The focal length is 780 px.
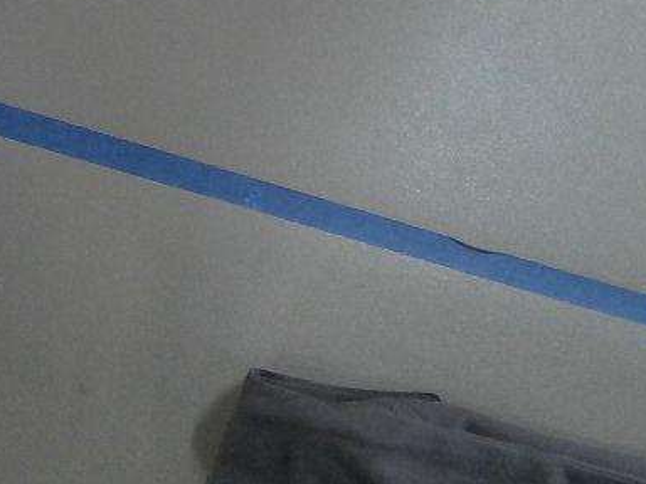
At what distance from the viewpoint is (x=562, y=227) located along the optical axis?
261 millimetres

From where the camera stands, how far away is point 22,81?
22.4cm

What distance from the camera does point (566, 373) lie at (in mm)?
245

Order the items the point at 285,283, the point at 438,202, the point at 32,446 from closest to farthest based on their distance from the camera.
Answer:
the point at 32,446 < the point at 285,283 < the point at 438,202

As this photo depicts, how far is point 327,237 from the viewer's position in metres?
0.236

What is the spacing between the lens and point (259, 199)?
234mm

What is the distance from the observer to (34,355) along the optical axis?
203mm

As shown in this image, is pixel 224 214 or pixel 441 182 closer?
pixel 224 214

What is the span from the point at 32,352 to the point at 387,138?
0.125 meters

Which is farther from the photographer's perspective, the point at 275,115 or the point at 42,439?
the point at 275,115

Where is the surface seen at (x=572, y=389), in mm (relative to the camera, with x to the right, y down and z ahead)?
(74, 44, 244)

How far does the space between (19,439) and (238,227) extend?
82 millimetres

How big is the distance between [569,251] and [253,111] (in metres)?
0.111

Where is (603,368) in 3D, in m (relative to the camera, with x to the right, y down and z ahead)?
(0.085, 0.038, 0.249)

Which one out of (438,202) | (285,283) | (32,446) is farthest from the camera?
(438,202)

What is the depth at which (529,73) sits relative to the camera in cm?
27.6

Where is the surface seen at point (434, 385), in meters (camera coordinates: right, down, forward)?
(0.032, 0.041, 0.231)

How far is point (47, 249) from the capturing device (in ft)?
0.696

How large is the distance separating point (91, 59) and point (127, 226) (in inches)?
2.16

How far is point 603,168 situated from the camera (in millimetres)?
273

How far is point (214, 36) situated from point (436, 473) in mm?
147

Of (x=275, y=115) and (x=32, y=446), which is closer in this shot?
(x=32, y=446)

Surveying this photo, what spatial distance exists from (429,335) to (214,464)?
7.3cm
